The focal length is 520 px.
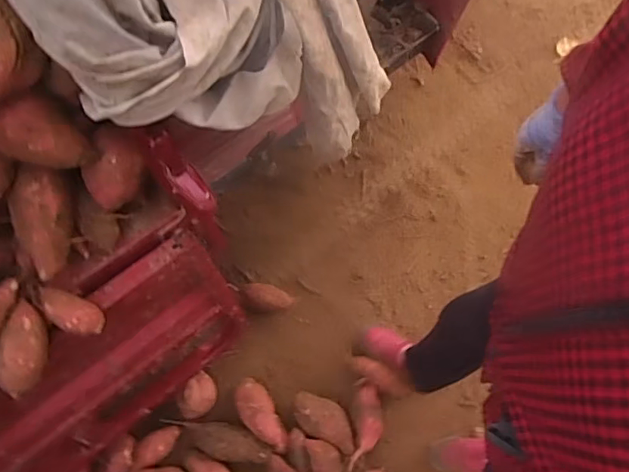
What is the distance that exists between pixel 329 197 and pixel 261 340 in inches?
19.10

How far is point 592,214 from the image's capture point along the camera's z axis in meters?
0.25

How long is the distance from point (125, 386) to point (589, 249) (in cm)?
100.1

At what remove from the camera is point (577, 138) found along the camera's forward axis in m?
0.27

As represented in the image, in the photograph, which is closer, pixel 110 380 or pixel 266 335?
pixel 110 380

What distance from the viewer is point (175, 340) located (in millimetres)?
1053

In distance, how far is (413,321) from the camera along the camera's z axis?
4.565 feet

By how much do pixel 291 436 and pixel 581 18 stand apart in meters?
1.72

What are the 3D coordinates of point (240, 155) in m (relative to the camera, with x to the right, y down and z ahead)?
(-0.172, -0.188, 1.237)

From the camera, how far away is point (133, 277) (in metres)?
0.87

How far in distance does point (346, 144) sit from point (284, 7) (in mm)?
354

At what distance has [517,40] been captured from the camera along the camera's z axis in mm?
1812

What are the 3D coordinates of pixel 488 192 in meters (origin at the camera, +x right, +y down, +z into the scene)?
(0.524, -0.130, 1.543)

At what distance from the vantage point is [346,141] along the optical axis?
3.417 feet

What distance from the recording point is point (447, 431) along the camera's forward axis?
1.25 meters

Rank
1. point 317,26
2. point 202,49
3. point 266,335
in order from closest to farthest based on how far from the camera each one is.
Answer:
1. point 202,49
2. point 317,26
3. point 266,335

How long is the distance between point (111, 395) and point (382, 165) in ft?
3.23

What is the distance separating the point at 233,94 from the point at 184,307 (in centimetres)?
44.5

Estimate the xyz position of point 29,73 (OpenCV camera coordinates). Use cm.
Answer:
(-36.4, -20.8, 69.7)

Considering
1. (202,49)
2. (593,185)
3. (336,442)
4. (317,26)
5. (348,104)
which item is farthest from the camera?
(336,442)

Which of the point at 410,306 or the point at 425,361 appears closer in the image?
the point at 425,361

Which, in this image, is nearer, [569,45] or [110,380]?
[110,380]

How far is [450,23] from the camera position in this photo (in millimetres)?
1443
